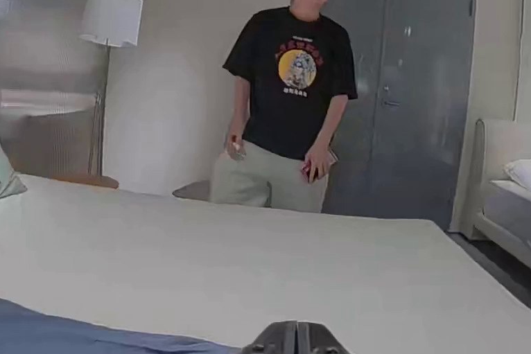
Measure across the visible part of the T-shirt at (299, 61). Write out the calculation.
Physical size ≈ 60.0 cm
Edge pixels: (256, 144), (324, 16)
Size in pixels = √((324 - 256)² + (144 - 16)²) = 145 px
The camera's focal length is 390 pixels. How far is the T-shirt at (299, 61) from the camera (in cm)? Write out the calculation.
Distance from the camera = focal length · physical size / size in pixels = 390 · 60.0 / 145 = 161.4 cm
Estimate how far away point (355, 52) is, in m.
2.84
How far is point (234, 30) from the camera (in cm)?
276.7
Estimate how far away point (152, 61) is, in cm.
273.8
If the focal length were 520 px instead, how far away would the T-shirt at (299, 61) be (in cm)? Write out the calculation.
Distance from the camera = focal length · physical size / size in pixels = 520 · 60.0 / 145 = 215.2 cm
